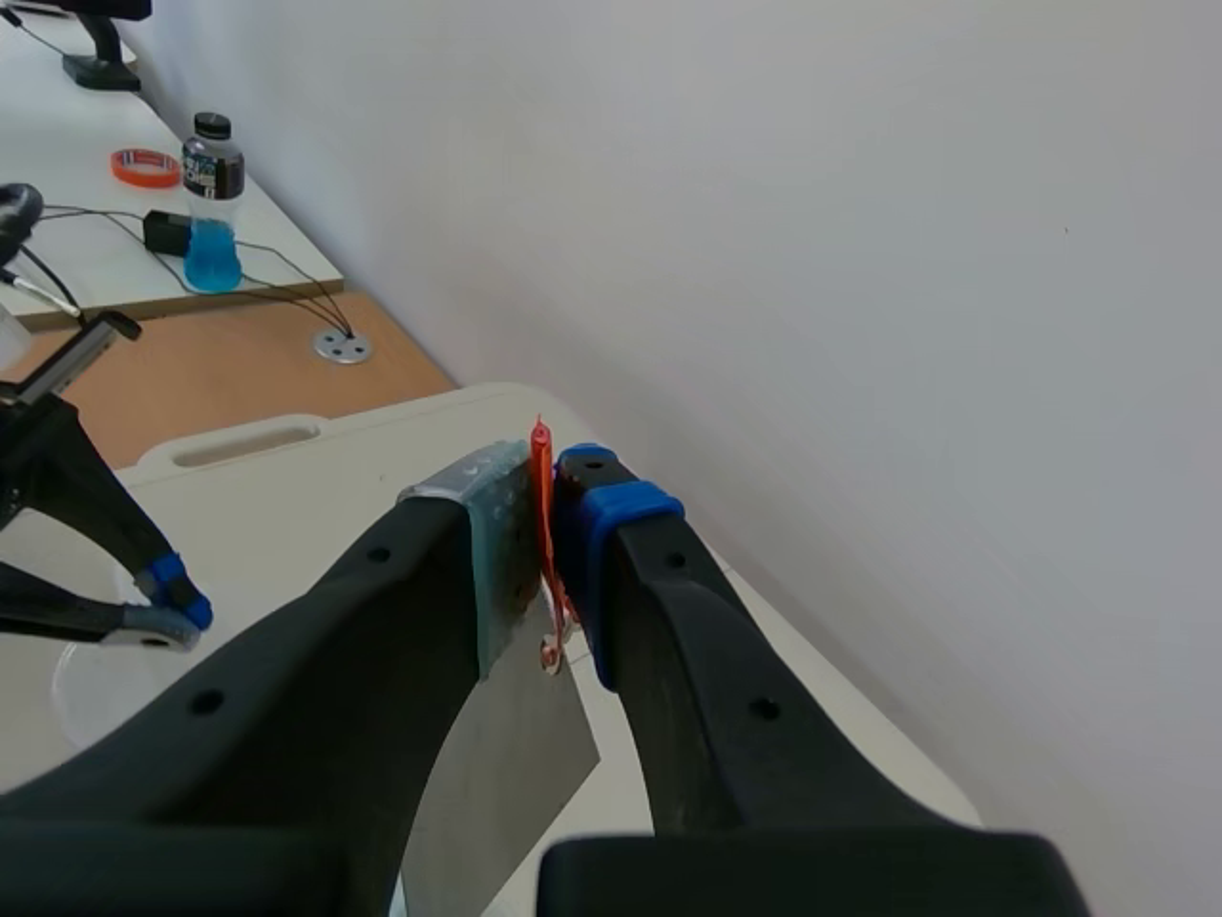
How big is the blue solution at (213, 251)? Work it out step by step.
True span ≈ 9.6 cm
Edge pixels: (213, 220), (213, 291)
Span in pixels = 291 - 220 = 71 px
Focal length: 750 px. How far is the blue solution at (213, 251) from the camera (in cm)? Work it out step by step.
Depth = focal length * true span / span in pixels = 750 * 9.6 / 71 = 101.4 cm
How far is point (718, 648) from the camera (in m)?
0.073
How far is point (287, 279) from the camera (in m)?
1.069
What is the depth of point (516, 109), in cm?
82.1
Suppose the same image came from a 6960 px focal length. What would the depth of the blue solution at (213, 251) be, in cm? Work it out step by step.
Depth = focal length * true span / span in pixels = 6960 * 9.6 / 71 = 941.1 cm
